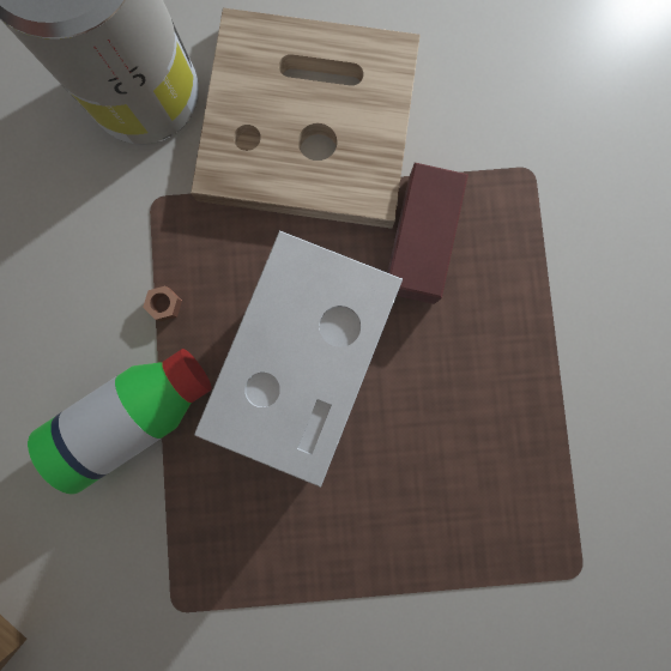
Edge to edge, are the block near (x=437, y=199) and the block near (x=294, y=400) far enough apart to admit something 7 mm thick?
No
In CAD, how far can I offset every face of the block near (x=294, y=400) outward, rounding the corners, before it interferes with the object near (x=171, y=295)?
56 mm
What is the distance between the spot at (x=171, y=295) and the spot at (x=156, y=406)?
75 mm
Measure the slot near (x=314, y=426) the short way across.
8 mm
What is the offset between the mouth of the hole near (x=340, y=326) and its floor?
4 mm
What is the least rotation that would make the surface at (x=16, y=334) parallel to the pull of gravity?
90 degrees
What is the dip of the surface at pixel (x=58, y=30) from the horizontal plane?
47 degrees
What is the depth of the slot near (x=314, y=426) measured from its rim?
3 mm
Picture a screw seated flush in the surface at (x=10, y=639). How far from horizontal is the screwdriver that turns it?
0 degrees
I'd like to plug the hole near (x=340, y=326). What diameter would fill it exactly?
21 mm
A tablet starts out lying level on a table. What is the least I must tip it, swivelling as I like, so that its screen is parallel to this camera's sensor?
5 degrees
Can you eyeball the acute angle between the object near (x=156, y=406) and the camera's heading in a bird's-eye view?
56 degrees
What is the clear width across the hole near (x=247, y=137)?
17 mm
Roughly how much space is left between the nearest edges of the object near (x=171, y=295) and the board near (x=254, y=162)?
61 mm
